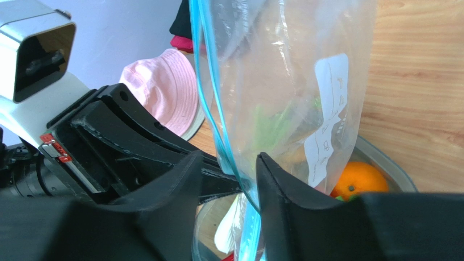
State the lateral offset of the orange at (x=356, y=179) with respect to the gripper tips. From here, 17.2 cm right.
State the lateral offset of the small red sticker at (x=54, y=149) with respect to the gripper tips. From here, 9.6 cm left.
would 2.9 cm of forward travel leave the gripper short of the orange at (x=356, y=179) yes
